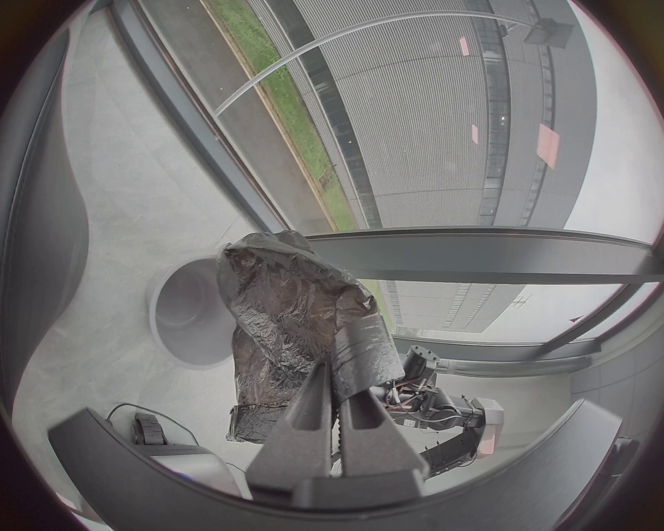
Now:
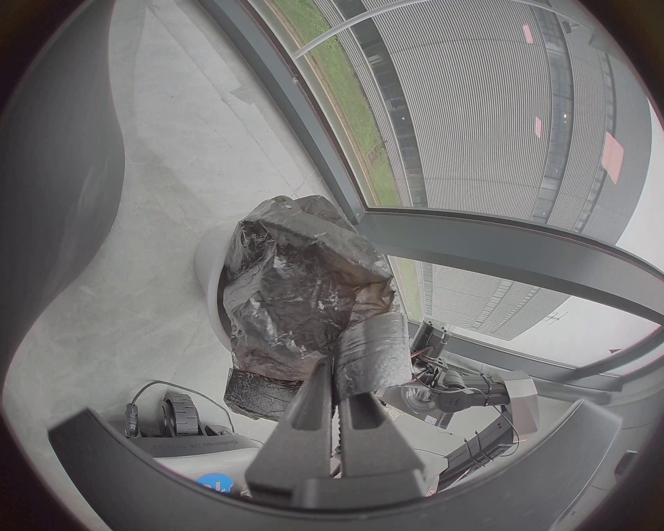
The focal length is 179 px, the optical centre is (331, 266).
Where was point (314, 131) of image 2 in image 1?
[237, 179]
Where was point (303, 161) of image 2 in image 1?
[231, 206]
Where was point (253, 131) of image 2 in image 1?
[185, 187]
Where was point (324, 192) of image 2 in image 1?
[253, 229]
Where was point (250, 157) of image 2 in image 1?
[184, 210]
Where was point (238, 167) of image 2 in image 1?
[174, 219]
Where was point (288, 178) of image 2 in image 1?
[218, 223]
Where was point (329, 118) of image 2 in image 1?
[249, 166]
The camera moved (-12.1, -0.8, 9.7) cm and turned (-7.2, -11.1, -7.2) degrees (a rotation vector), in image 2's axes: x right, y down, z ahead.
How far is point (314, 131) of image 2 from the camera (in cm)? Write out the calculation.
Same point in image 1: (237, 179)
Lens distortion: too large to triangulate
Estimated depth ~ 42.3 cm
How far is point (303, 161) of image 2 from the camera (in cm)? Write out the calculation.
Same point in image 1: (231, 206)
Lens distortion: too large to triangulate
Estimated depth ~ 47.1 cm
